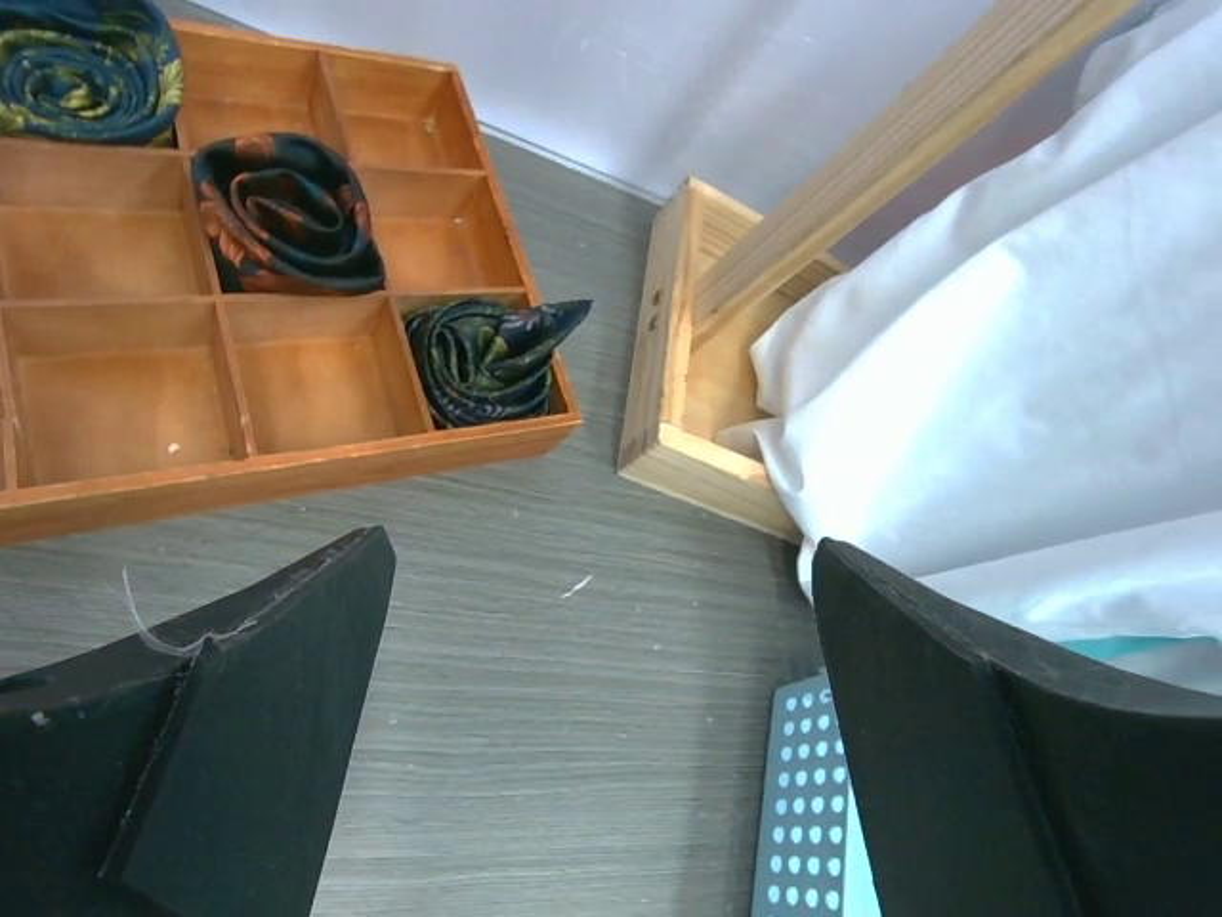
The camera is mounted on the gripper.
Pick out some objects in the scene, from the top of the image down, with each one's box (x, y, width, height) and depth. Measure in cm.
- rolled patterned cloth: [0, 0, 183, 145]; 36.3 cm
- white cloth: [722, 0, 500, 640]; 44.3 cm
- wooden box: [619, 0, 519, 541]; 48.5 cm
- wooden box: [0, 23, 580, 520]; 35.9 cm
- rolled patterned cloth: [191, 134, 195, 162]; 37.9 cm
- rolled patterned cloth: [405, 300, 187, 128]; 38.9 cm
- light blue plastic basket: [752, 674, 126, 243]; 38.4 cm

